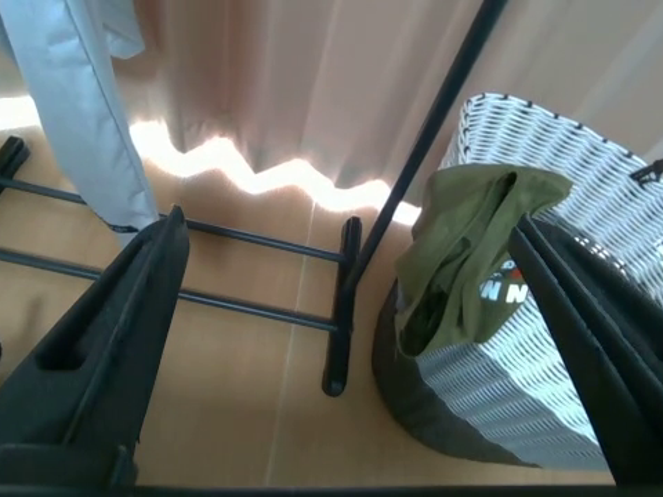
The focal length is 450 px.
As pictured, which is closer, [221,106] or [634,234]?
[634,234]

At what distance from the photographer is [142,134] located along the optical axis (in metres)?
0.950

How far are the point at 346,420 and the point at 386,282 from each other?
0.928 ft

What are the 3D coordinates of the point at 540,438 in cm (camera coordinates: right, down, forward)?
(26.2, 23.8, 55.8)

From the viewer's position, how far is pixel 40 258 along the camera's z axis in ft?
2.542

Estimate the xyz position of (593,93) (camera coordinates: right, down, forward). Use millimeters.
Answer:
(492, -292, 843)

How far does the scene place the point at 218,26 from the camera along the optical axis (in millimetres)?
778

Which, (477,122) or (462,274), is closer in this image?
(462,274)

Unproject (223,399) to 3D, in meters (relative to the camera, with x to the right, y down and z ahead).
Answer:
(-0.179, 0.251, 0.732)

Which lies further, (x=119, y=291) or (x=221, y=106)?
(x=221, y=106)

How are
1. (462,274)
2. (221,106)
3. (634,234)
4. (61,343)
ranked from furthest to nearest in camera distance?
1. (221,106)
2. (634,234)
3. (462,274)
4. (61,343)

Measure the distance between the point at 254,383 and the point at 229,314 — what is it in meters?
0.134

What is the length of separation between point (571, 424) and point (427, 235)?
0.278m

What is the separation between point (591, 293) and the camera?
0.463 ft

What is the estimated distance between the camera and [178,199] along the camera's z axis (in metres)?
0.915

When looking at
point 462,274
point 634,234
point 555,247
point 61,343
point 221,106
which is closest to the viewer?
point 61,343

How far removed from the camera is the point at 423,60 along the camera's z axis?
797 mm

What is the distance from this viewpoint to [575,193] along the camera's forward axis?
688 mm

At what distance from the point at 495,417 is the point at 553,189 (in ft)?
1.093

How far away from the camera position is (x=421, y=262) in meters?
0.470

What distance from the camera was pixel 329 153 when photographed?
3.225 feet

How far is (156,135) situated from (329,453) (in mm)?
728

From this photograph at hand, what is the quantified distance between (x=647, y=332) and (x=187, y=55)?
2.821 ft
